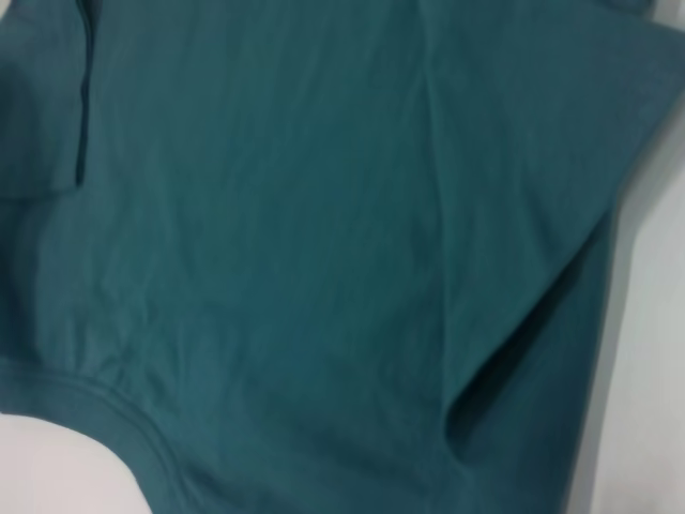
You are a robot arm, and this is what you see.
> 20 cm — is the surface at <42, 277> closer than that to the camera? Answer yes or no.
no
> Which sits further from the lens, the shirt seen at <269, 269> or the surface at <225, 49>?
The more distant is the surface at <225, 49>.
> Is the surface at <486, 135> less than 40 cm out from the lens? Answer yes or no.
yes
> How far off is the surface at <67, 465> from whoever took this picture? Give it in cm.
That's 36.1 cm.
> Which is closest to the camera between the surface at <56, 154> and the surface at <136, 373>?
Closer: the surface at <136, 373>
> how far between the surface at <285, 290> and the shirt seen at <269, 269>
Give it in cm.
They're about 1.5 cm apart.
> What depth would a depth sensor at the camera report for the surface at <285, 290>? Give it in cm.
Maybe 28.9 cm.
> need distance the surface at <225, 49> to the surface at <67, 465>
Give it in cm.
The distance is about 24.3 cm.
